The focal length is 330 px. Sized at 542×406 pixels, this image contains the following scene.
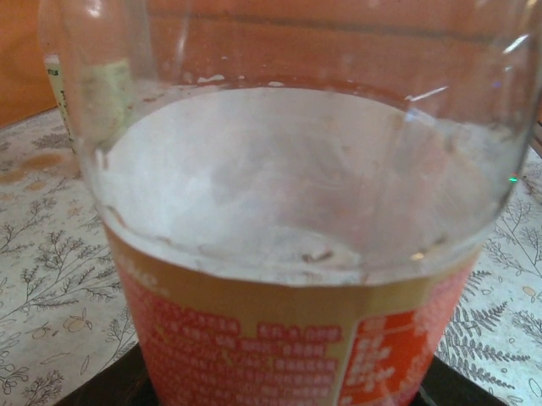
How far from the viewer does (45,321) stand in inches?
8.07

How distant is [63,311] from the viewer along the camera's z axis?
0.696ft

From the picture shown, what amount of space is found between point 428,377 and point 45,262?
0.273 metres

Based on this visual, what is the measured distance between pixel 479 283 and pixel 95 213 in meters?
0.326

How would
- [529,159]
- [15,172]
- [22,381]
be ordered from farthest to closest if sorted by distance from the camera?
[529,159] → [15,172] → [22,381]

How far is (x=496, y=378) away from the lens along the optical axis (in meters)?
0.188

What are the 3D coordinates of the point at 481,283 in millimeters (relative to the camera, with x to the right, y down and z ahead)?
(159, 62, 248)

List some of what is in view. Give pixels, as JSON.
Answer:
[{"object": "clear plastic bottle", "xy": [288, 337]}]

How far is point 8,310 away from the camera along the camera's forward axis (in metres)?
0.210

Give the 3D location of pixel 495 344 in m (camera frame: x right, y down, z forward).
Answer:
(0.141, 0.090, 0.206)

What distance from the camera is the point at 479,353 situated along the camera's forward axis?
0.200 m

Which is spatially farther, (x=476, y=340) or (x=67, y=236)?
(x=67, y=236)

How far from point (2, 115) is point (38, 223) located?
32.6cm

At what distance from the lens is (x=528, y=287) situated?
24.8 cm

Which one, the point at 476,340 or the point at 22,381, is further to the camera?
the point at 476,340

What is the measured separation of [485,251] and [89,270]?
32.0 centimetres

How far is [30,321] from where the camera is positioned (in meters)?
0.205

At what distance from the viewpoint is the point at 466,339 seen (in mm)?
208
